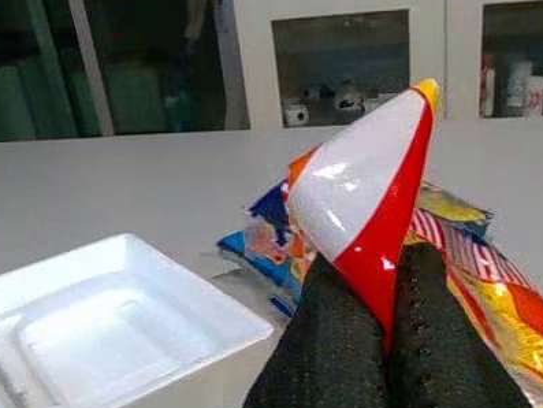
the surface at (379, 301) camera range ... 7.1 cm
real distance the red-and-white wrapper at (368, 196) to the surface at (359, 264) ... 1.0 cm
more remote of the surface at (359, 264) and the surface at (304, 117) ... The surface at (304, 117)
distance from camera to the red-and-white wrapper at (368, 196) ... 7.6 cm
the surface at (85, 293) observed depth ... 31.5 cm
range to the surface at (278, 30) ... 96.2 cm
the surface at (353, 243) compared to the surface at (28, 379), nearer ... The surface at (353, 243)
